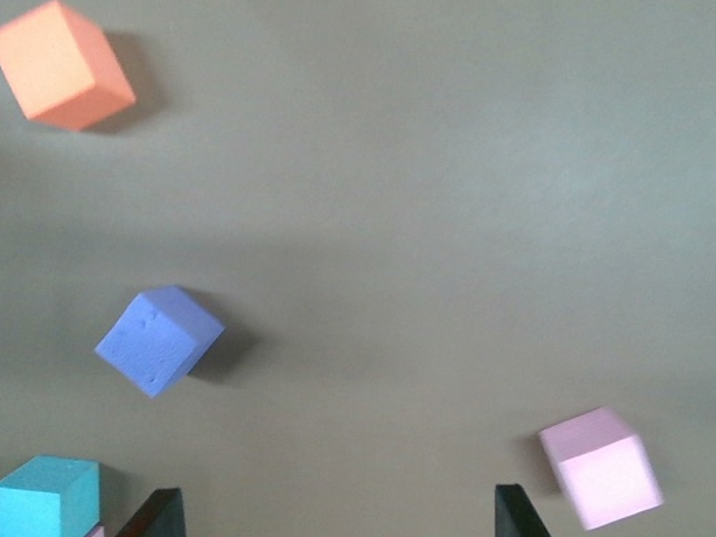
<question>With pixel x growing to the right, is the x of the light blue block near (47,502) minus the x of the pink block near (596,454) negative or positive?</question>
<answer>negative</answer>
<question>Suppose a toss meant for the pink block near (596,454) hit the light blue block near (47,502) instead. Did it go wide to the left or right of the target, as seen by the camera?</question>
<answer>left</answer>
